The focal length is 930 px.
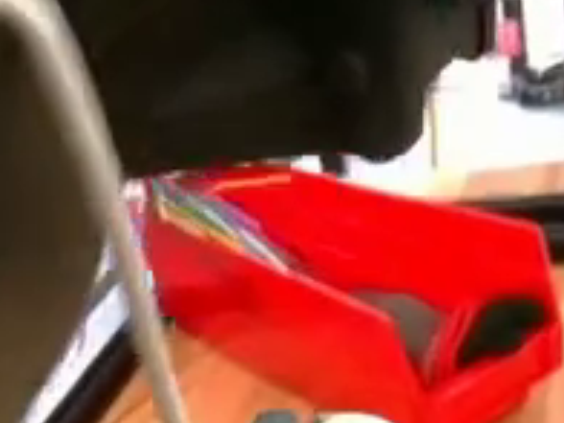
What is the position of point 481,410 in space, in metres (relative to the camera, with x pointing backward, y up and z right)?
(-0.440, -0.094, 0.093)

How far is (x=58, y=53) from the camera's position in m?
0.104

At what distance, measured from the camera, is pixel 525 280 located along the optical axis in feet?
1.515

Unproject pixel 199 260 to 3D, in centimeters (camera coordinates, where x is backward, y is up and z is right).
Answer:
(-51.7, -2.8, -4.7)

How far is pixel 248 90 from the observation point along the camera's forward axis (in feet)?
0.421

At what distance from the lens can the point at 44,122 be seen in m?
0.107

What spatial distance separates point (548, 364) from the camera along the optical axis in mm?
464

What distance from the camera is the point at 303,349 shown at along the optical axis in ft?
1.547

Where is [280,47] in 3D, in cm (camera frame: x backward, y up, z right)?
(-12.7, 2.1, -0.1)

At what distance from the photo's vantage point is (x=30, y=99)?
4.11 inches

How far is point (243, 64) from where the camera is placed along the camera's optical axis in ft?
0.414

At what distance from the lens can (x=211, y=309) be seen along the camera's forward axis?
531 millimetres
